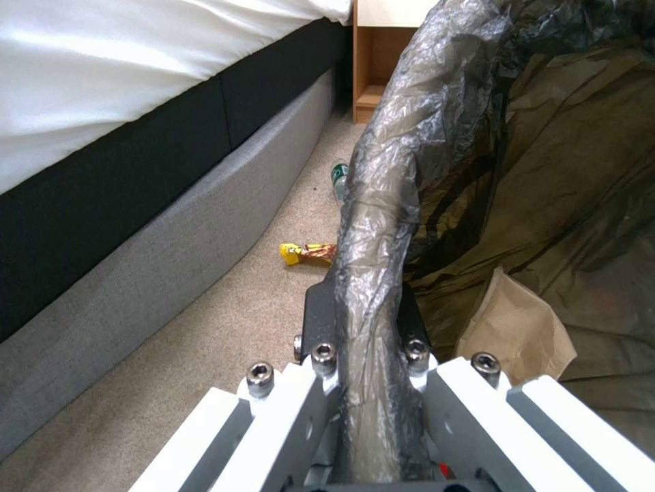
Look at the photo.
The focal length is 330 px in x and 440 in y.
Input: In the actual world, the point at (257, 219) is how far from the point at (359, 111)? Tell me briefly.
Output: Around 67.9 centimetres, point to point.
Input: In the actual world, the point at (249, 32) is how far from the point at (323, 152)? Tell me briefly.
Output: Around 47.5 centimetres, point to point.
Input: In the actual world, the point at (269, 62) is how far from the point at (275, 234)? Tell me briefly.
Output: Around 30.6 centimetres, point to point.
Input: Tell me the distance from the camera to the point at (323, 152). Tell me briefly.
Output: Close to 112.0 centimetres.
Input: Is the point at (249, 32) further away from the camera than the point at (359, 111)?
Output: no
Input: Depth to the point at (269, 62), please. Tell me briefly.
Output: 77.1 centimetres from the camera.
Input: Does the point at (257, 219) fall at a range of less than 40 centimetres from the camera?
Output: no
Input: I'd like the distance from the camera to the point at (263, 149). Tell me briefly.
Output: Around 76.1 centimetres.
